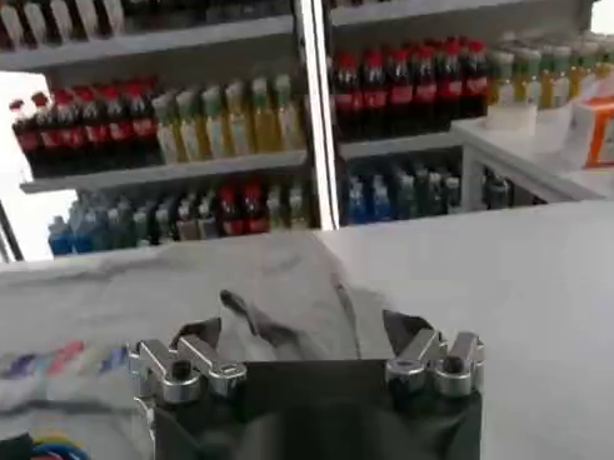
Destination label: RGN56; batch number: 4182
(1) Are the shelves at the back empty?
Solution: No, the shelves are filled with rows of bottles.
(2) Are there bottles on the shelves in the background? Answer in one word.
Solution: Yes
(3) what depth is the spot at (75, 313) at
I need it in m. Roughly is fine. Use a full sentence.
Solution: The z-distance from the camera to the spot at (75, 313) is 0.40 m.
(4) What's the distance to the spot at pixel (246, 131) from the camera position (m)? Roughly is fine. Use a full sentence.
Solution: The spot at pixel (246, 131) is at a depth of 1.21 m.
(5) What depth would a depth sensor at the camera report for the spot at pixel (380, 84) (m)? Roughly is fine. Use a full sentence.
Solution: Along the camera's viewing axis, the spot at pixel (380, 84) is 1.17 m out.
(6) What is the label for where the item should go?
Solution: The destination label is RGN56.
(7) Range to the spot at pixel (329, 281) (m)? Roughly is fine. Use a full sentence.
Solution: The depth of the spot at pixel (329, 281) is 0.40 m.
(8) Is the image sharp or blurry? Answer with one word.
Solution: Blurry
